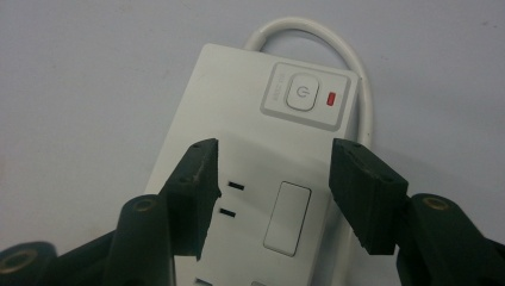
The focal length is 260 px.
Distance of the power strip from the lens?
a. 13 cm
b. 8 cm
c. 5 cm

a.

